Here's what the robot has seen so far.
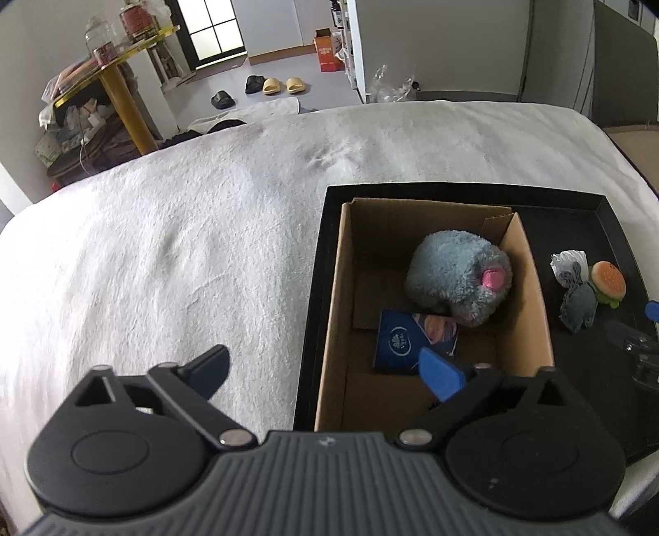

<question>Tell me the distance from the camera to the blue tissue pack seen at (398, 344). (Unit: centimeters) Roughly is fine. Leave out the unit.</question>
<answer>24</answer>
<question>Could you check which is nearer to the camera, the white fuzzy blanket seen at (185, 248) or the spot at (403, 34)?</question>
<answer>white fuzzy blanket seen at (185, 248)</answer>
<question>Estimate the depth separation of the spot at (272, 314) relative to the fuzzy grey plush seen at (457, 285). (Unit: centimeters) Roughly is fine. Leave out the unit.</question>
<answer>10</answer>
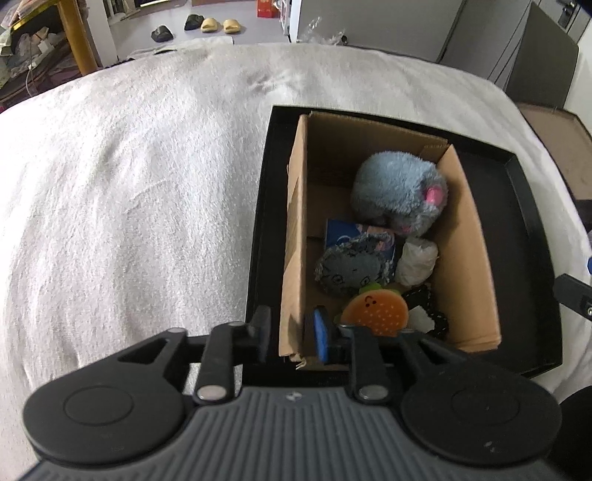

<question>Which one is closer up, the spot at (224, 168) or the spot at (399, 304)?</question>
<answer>spot at (399, 304)</answer>
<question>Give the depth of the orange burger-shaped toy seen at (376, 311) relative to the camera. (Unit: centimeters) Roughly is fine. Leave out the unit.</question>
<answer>20</answer>
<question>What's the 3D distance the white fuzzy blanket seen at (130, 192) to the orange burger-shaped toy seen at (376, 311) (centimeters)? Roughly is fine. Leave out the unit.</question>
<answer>30</answer>
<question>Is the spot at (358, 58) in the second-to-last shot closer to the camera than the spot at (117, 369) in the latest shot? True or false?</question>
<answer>false</answer>
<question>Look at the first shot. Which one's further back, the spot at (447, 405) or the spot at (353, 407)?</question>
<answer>spot at (353, 407)</answer>
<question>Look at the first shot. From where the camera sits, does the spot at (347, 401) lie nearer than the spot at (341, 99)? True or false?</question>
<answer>true</answer>
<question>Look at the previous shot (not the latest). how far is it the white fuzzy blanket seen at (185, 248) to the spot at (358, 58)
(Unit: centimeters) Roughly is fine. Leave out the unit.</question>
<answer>135</answer>
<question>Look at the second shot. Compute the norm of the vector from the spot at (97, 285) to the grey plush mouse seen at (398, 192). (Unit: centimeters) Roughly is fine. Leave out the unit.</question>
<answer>31</answer>
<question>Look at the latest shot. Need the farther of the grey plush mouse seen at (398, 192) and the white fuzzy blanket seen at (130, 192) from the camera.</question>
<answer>white fuzzy blanket</answer>
